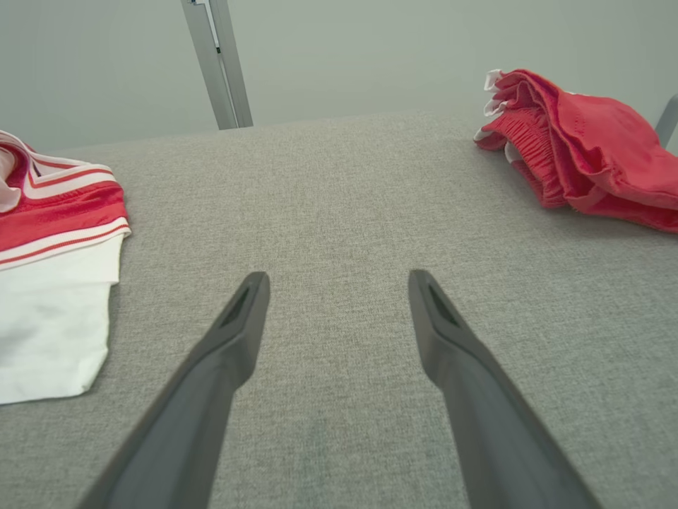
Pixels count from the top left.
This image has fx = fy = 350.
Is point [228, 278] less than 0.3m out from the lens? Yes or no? Yes.
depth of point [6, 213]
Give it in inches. It's roughly 9.4in from the lens.
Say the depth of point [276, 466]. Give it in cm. Close to 13.7cm.
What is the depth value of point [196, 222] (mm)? Close to 240mm.
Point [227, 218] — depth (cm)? Looks like 24.2cm.
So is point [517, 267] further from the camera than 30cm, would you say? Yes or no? No.
